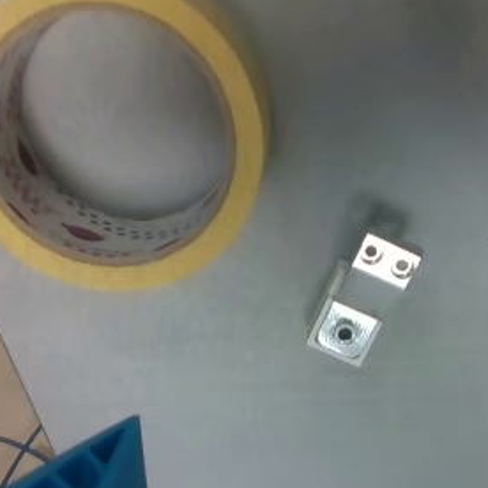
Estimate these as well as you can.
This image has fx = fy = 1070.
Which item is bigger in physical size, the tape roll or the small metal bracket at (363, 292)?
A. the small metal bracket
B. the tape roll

B

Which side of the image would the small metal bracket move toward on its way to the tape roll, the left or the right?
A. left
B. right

A

